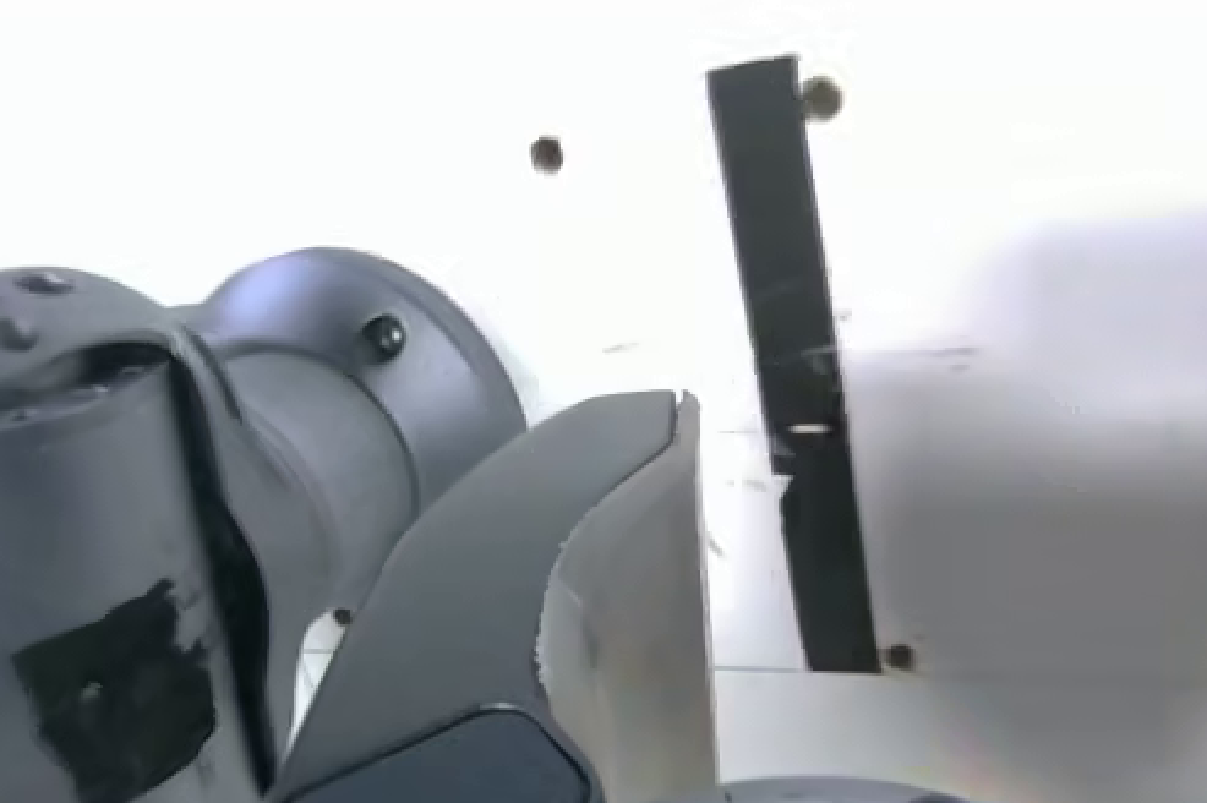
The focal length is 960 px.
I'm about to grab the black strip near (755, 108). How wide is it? About 1.9 cm.
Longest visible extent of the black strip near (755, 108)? About 14.9 cm.
